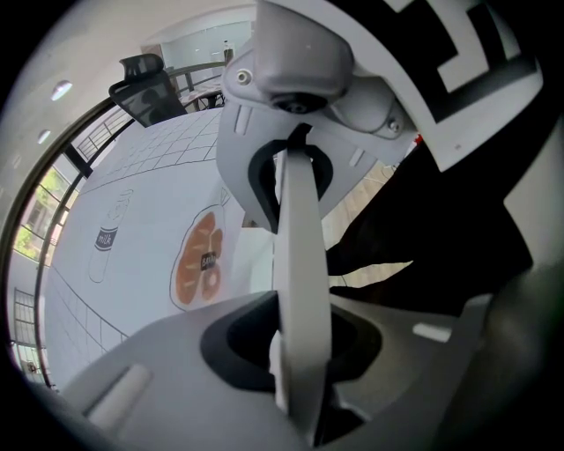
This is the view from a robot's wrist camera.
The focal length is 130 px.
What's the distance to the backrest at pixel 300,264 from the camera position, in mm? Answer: Somewhere near 75 mm.
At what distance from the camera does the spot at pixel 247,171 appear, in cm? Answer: Somewhere near 7.5 cm.
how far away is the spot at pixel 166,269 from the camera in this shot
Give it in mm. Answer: 120 mm from the camera.
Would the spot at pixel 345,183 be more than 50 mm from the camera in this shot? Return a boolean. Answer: true
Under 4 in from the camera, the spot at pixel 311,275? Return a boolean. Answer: true
